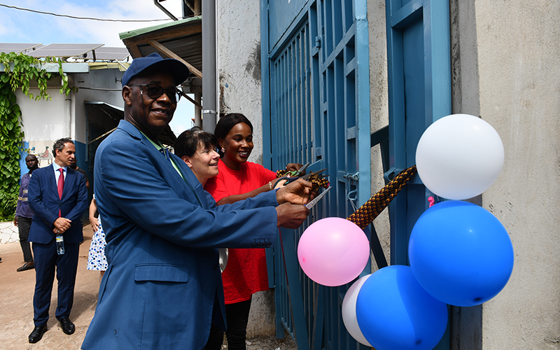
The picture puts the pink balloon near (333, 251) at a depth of 115 cm.
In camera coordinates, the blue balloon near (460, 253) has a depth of 89 cm.
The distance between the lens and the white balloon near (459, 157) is 92 cm.
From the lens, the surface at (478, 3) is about 108 cm away.
